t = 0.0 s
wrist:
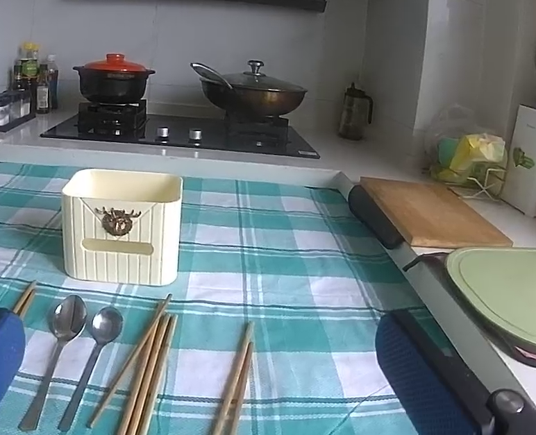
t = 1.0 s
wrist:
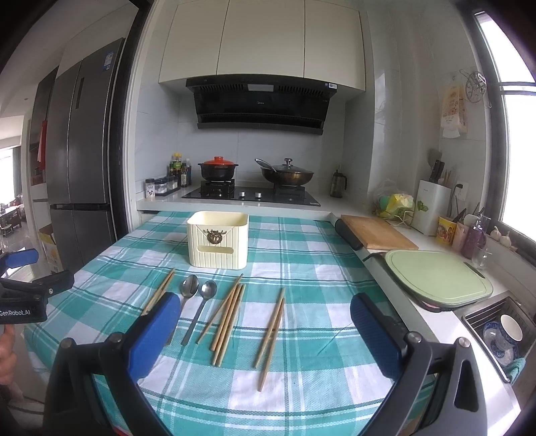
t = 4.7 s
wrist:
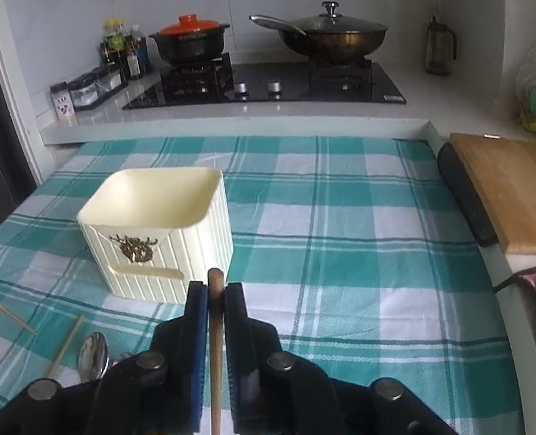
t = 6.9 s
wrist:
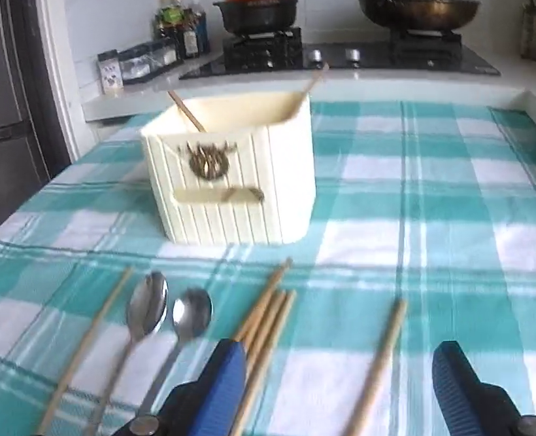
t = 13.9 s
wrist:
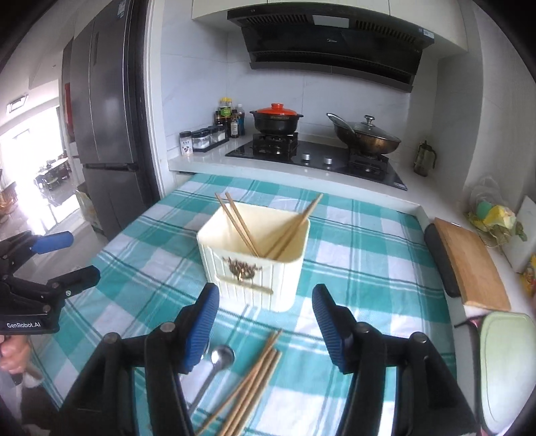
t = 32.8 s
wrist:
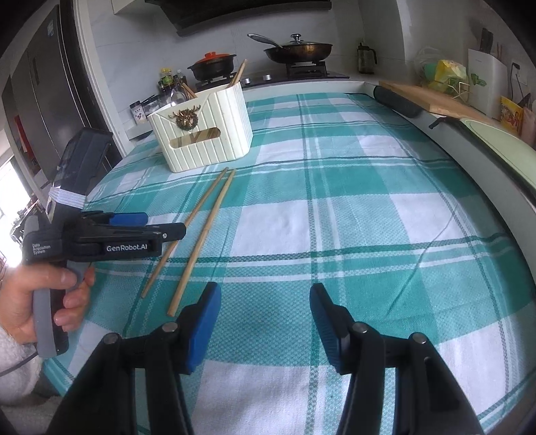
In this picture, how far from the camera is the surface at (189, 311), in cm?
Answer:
8.3cm
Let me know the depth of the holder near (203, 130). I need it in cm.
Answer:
31.8cm
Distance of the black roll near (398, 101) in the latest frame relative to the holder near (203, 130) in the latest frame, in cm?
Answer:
45.4cm
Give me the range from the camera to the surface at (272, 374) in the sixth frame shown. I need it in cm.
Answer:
11.4cm
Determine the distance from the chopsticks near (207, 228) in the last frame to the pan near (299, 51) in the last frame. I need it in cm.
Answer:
86.9cm
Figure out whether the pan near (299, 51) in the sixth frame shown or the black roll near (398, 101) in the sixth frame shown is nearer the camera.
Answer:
the black roll
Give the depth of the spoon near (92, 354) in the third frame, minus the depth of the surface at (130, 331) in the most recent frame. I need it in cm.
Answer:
19.0cm
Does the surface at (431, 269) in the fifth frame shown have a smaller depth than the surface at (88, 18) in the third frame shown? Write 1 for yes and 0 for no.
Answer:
1
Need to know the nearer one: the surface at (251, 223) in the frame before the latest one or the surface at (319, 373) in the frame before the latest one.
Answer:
the surface at (319, 373) in the frame before the latest one
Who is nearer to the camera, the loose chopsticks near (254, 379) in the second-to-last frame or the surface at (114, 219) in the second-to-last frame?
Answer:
the loose chopsticks near (254, 379) in the second-to-last frame
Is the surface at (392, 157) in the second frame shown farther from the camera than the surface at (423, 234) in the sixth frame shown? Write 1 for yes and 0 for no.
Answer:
1
